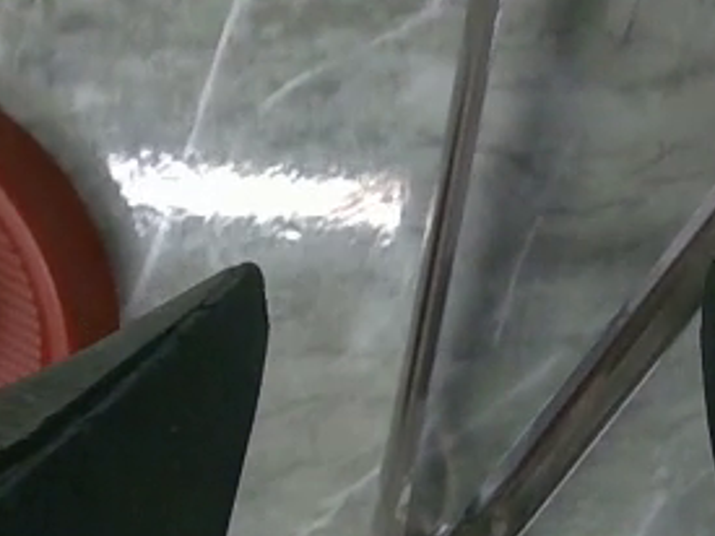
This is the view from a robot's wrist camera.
d_depth(pixel x=313, y=365, pixel x=685, y=66) (m)	0.04
spatial distance pixel x=50, y=375 to pixel x=313, y=365 (m)	0.13
pixel x=700, y=495 range from camera (m)	0.22
pixel x=380, y=170 depth value (m)	0.22
farther item, pixel x=50, y=375 vs pixel x=165, y=40	pixel x=165, y=40
range to pixel x=362, y=206 (m)	0.22
Euclidean pixel x=380, y=170–pixel x=685, y=66 (m)	0.07
